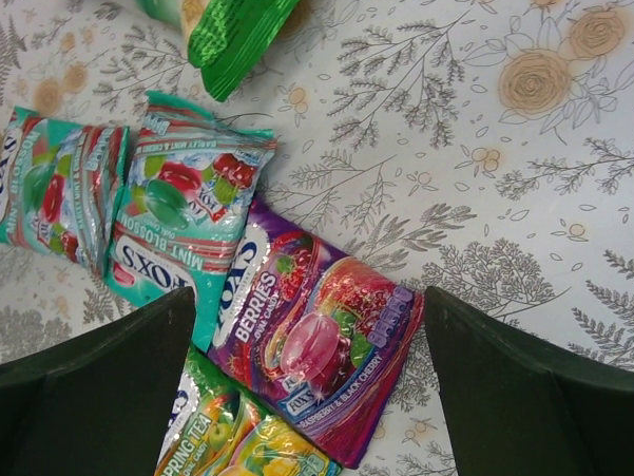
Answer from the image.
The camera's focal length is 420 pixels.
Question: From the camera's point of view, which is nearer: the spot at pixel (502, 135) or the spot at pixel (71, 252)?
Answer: the spot at pixel (502, 135)

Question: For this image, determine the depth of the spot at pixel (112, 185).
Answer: 13.6 in

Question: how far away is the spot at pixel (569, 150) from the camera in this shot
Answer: 9.6 in

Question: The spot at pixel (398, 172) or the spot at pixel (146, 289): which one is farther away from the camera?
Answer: the spot at pixel (146, 289)

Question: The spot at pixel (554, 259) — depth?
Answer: 9.7 in

